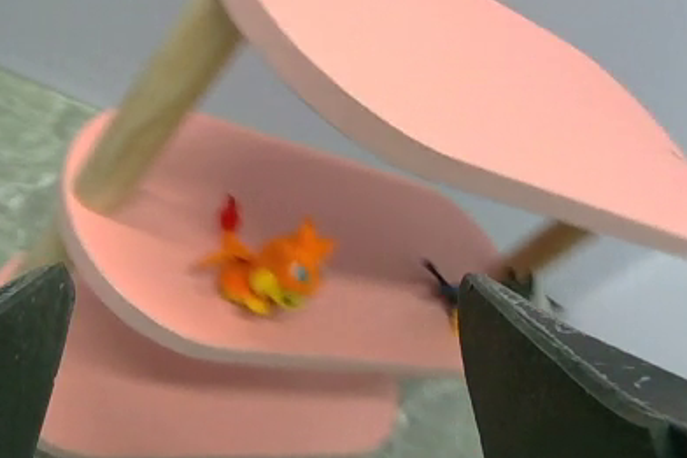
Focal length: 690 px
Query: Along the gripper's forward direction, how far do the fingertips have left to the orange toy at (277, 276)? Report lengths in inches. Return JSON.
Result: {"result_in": 4.4}
